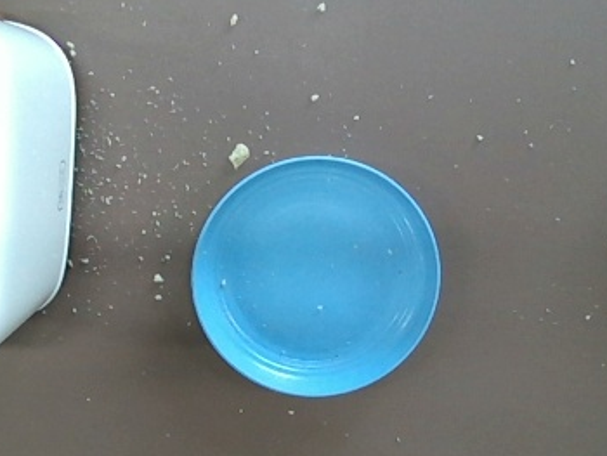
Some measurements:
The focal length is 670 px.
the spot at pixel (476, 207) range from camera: 56.7 centimetres.
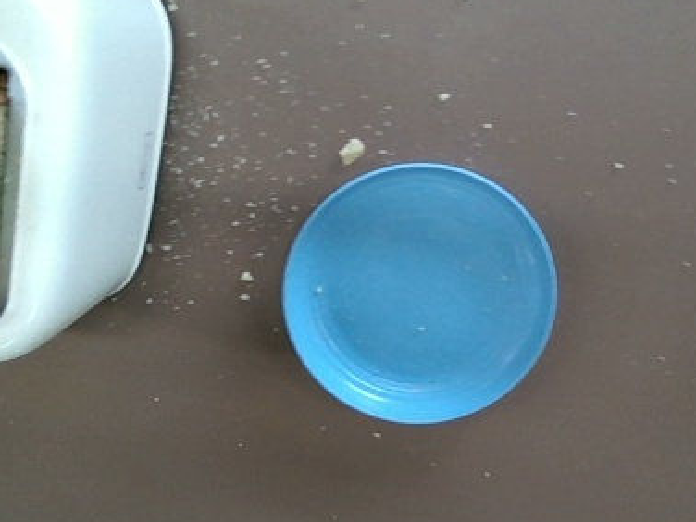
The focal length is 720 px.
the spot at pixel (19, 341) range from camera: 39.3 centimetres.
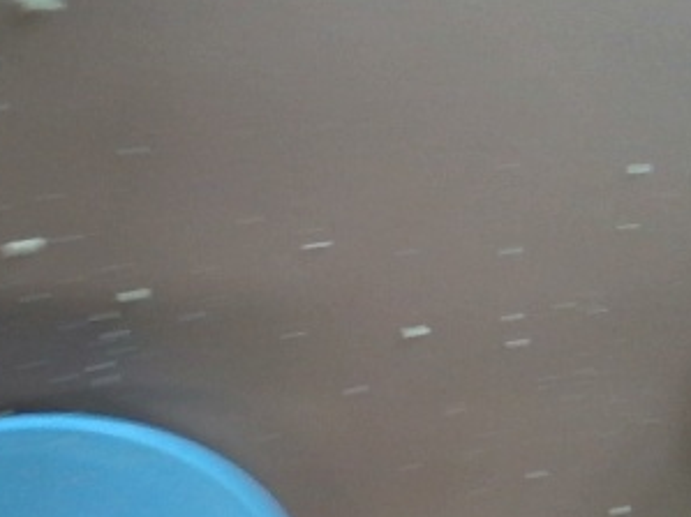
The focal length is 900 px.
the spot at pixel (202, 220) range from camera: 28.1 centimetres.
